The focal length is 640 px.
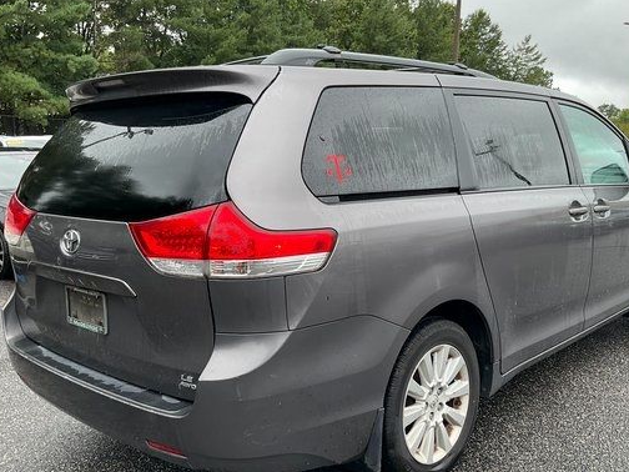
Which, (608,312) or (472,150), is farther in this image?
(608,312)

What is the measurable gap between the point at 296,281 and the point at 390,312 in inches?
17.3

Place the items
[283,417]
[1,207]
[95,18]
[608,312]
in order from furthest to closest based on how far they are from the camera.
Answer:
[95,18]
[1,207]
[608,312]
[283,417]

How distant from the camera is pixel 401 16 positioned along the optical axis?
4173 cm

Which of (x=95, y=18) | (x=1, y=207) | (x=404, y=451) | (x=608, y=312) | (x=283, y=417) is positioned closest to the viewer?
(x=283, y=417)

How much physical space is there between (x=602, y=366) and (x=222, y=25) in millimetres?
32925

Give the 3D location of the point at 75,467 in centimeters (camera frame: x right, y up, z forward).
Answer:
(-111, -108, 298)

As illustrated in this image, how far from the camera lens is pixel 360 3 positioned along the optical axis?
42918 millimetres

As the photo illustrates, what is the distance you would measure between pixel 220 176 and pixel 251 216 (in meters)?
0.18

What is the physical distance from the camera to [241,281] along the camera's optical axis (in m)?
2.08

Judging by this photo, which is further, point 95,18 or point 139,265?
point 95,18

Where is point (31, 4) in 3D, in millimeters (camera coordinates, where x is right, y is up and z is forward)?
(-10774, 8828, 25061)

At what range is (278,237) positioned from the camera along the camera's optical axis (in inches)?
83.0

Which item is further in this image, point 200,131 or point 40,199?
point 40,199

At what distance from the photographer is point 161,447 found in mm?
2245

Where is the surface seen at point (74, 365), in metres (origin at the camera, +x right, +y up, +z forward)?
(-0.98, -0.53, 2.63)

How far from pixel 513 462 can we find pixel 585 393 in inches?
41.2

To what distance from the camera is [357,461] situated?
2443 millimetres

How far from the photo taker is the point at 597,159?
157 inches

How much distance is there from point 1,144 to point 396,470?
1391cm

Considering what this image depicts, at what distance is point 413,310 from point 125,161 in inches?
48.8

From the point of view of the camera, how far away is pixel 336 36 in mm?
41974

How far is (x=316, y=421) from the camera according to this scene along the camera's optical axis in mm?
2208
